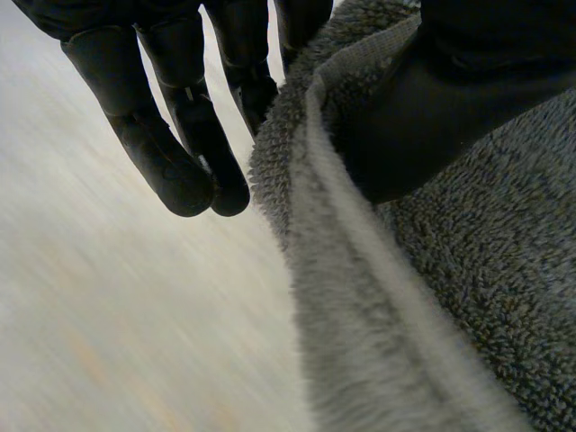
Question: Quick one: depth of pixel 4,320? Round it.
Answer: 0.51 meters.

Question: Quick one: depth of pixel 94,260? Round it.
Answer: 0.55 meters.

Question: Quick one: depth of pixel 196,409? Round it.
Answer: 0.48 meters.

Question: Quick one: depth of pixel 15,394? Round it.
Answer: 0.48 meters.

